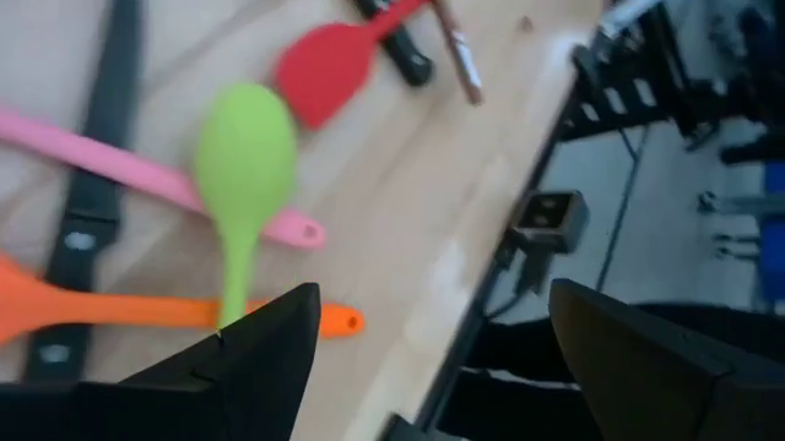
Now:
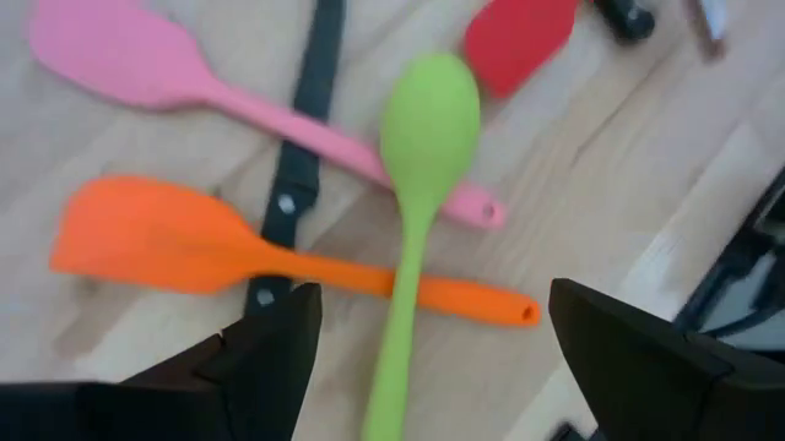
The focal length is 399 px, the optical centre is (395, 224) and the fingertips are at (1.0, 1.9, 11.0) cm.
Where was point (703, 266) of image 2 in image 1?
[481, 264]
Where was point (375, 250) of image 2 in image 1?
[195, 280]
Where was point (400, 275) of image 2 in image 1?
[224, 304]
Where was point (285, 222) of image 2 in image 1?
[80, 261]
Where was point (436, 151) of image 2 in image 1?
[253, 179]
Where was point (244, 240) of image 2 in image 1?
[21, 289]
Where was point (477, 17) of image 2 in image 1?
[288, 51]
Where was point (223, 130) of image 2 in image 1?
out of view
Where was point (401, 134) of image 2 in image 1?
[218, 164]
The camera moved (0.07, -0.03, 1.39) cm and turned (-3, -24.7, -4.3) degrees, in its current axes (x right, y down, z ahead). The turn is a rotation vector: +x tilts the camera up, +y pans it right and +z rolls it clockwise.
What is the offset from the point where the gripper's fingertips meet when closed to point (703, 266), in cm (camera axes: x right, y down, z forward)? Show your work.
In image 1: (481, 264)
Lens distortion: small, but the parallax is too slight for a reliable depth
Estimated depth: about 23.2 cm
Right of the camera: about 18.2 cm
Down from the camera: about 2.5 cm
Offset = (right, down, depth) - fingertips = (18.2, 2.5, 23.2) - (1.0, 1.9, 11.0) = (17.2, 0.6, 12.2) cm
Between the fingers? no
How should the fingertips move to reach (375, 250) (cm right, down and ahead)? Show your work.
In image 1: (195, 280)
Lens distortion: small
With the camera's turn undone = (195, 280) rotated by (3, 24.7, 4.3) degrees = (380, 246)
Parallax in x = 380 - 375 = 5 px, too small to triangulate
Estimated depth: about 18.1 cm
Right of the camera = (x - centre x) * depth / focal length = (375 - 395) * 18.1 / 399 = -0.9 cm
Down from the camera = (y - centre y) * depth / focal length = (250 - 224) * 18.1 / 399 = 1.2 cm
Offset = (right, down, depth) - fingertips = (-0.9, 1.2, 18.1) - (1.0, 1.9, 11.0) = (-1.9, -0.7, 7.1) cm
Between the fingers? no
